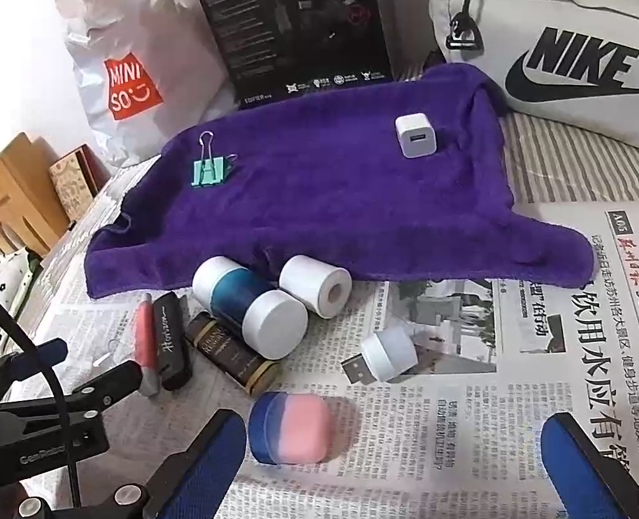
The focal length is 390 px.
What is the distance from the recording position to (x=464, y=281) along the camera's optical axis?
212 millimetres

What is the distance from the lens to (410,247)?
209 millimetres

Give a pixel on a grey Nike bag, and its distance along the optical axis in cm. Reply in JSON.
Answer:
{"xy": [628, 46], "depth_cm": 19.7}

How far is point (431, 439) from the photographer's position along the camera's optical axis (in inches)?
6.15

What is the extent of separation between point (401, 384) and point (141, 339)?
17.9cm

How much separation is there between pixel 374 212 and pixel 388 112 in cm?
14.0

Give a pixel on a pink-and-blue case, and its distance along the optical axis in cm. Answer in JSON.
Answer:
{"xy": [292, 427], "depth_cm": 16.5}

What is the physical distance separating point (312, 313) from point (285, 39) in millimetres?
359

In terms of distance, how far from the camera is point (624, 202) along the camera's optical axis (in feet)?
0.663

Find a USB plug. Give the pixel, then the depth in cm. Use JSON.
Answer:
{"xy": [382, 354], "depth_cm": 17.4}

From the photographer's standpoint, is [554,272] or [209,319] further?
[209,319]

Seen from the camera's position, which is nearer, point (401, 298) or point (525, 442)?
point (525, 442)

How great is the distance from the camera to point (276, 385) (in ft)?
0.674

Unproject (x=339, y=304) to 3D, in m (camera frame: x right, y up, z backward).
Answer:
(0.012, -0.026, -0.223)

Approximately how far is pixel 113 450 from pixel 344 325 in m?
0.171

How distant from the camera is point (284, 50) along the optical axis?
0.436 metres

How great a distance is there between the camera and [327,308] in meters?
0.216

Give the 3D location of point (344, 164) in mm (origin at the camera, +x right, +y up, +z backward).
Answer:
(19, 81, -327)

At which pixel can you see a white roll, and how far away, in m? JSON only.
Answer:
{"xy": [317, 285], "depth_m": 0.209}

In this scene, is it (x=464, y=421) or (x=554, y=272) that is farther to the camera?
(x=554, y=272)

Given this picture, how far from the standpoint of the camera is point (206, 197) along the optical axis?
1.203ft
